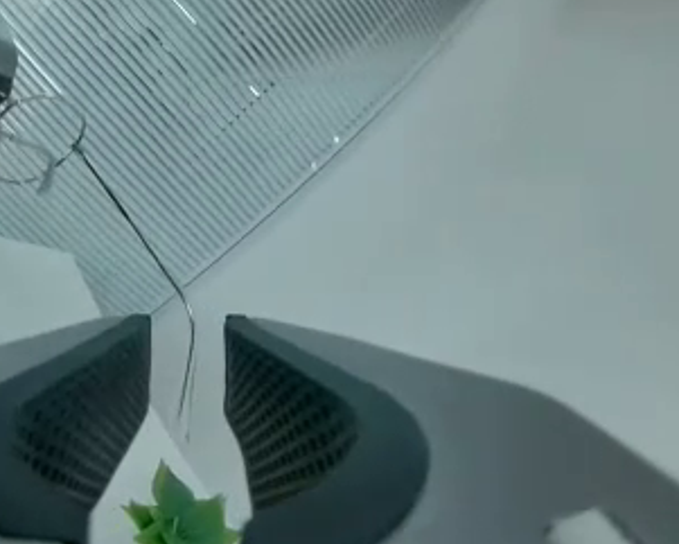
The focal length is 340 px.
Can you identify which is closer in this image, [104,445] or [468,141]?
[104,445]

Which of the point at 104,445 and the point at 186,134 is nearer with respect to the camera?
the point at 104,445

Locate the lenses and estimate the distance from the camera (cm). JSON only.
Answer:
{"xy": [19, 145], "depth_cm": 47.0}

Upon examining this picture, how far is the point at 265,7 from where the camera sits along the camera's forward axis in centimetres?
60.3

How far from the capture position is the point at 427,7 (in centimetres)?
78.2

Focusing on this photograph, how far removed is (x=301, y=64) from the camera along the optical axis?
0.701m

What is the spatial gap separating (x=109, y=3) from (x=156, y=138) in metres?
0.327

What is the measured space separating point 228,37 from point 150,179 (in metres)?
0.375

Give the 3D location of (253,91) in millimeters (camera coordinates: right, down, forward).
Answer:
(-169, -395, 677)

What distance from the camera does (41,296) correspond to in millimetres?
485

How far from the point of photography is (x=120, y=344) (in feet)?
0.268

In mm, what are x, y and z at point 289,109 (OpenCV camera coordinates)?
(-95, -365, 732)

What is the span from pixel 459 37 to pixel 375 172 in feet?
1.513

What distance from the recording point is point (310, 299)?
2.390ft

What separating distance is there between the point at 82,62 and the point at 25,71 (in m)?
0.134

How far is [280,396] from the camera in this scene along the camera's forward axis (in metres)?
0.088

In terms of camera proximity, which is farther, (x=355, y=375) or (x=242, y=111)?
(x=242, y=111)

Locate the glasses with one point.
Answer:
[71,145]

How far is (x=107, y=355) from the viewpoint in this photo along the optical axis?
7.6 centimetres
